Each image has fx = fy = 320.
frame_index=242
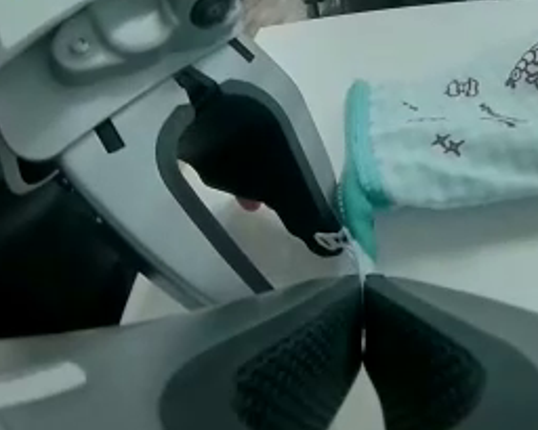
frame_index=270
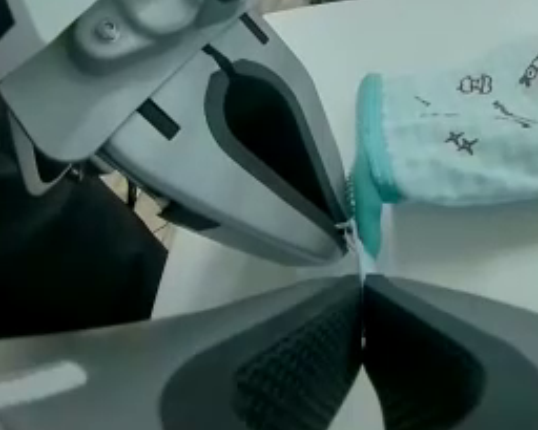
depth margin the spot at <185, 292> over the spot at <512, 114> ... 66 millimetres
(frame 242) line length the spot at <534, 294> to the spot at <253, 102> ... 160 millimetres
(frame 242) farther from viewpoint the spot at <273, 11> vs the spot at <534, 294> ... the spot at <273, 11>
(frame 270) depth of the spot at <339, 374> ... 85 millimetres
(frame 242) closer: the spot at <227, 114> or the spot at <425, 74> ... the spot at <227, 114>
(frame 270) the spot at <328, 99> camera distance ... 253 millimetres
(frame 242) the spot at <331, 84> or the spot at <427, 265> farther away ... the spot at <331, 84>
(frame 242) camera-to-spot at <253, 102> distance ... 139 millimetres
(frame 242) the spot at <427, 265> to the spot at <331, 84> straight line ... 193 millimetres
